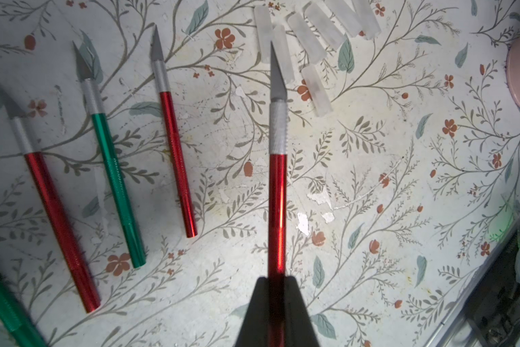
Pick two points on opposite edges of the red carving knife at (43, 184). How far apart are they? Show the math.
Actual span ≈ 13.0 cm
Endpoints: (7, 93), (94, 309)
Span in the image = √((94 - 7)² + (309 - 93)²) = 233 px
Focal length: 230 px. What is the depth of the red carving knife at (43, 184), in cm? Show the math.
Depth = focal length · actual span / span in the image = 230 · 13.0 / 233 = 12.8 cm
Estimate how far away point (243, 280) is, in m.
0.171
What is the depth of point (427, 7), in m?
0.235
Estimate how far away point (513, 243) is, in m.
0.255
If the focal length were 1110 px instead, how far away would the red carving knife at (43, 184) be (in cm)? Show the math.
Depth = focal length · actual span / span in the image = 1110 · 13.0 / 233 = 61.9 cm
